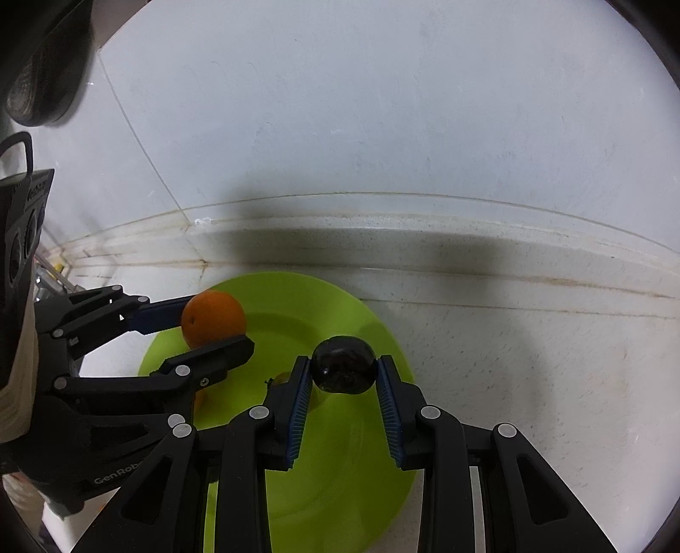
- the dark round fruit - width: 1.2 inches
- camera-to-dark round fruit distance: 4.3 inches
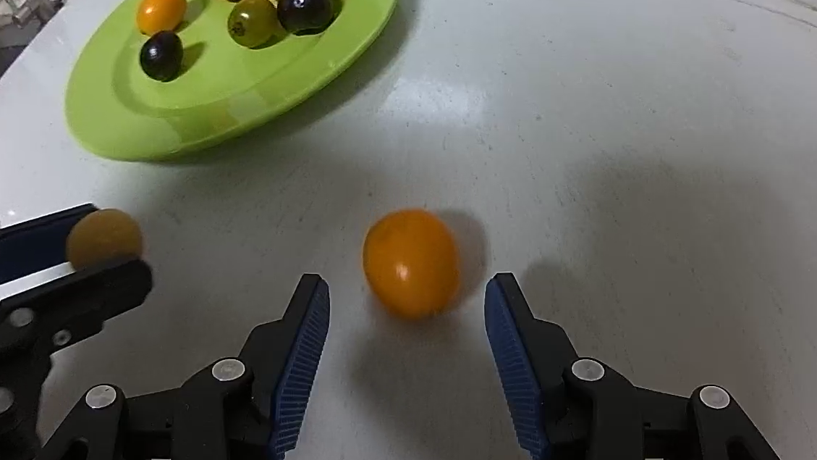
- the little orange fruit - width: 1.2 inches
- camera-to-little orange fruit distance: 5.0 inches
